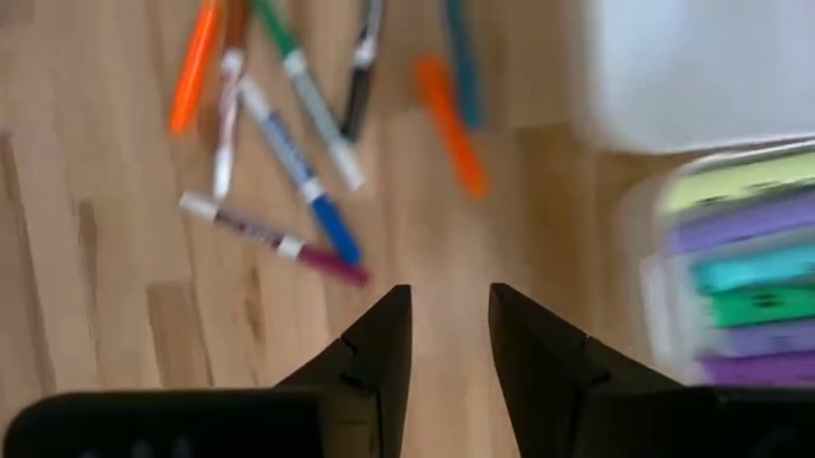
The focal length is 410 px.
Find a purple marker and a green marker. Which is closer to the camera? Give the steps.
Purple marker: pixel (779, 215), depth ≈ 21.1 cm
Green marker: pixel (296, 64), depth ≈ 25.4 cm
Depths: 21.1 < 25.4
Answer: purple marker
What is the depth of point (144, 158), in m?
0.281
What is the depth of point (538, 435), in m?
0.074
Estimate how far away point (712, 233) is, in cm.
21.7
